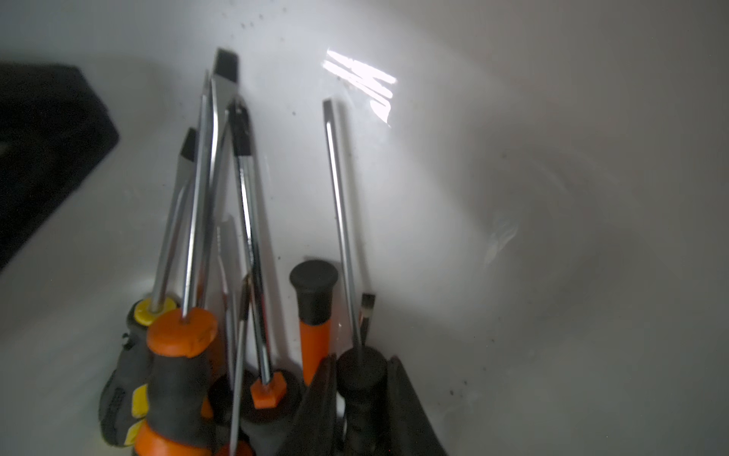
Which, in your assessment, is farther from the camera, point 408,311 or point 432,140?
point 408,311

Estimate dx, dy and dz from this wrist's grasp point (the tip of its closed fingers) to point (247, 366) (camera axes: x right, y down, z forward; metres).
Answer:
(-0.049, 0.007, 0.017)

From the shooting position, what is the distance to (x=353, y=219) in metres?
0.086

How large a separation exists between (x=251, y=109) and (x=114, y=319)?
0.334ft

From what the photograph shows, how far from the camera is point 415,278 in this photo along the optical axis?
9.1 cm

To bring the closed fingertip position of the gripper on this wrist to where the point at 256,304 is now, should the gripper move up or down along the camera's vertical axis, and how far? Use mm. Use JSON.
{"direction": "up", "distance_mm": 22}

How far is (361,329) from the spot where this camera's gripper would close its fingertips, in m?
0.014

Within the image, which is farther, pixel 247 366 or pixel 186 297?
pixel 247 366

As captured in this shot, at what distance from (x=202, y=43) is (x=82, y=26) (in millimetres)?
28

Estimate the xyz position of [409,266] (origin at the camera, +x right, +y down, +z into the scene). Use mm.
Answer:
(18, 13, 89)

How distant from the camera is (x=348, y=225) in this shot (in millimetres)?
87

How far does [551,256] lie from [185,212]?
0.124 meters

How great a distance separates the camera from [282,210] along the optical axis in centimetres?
9.2

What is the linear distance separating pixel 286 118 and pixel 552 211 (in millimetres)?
82

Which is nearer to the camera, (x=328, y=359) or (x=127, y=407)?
(x=328, y=359)

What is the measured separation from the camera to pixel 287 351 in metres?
0.109

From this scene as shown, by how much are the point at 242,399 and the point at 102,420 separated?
75 millimetres

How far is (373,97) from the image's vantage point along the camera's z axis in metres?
0.074

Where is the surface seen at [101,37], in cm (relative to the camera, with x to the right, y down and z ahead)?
(-6.9, -4.7, 6.9)

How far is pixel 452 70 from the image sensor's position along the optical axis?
0.067 metres

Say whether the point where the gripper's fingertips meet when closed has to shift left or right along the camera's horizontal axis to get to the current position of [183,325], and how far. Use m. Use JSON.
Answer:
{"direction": "left", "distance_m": 0.060}

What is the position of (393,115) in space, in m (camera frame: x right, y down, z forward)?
(0.010, -0.029, 0.072)

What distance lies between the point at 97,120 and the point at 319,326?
0.291 feet

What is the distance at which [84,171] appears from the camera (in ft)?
0.255

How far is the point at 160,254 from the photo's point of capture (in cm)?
9.7
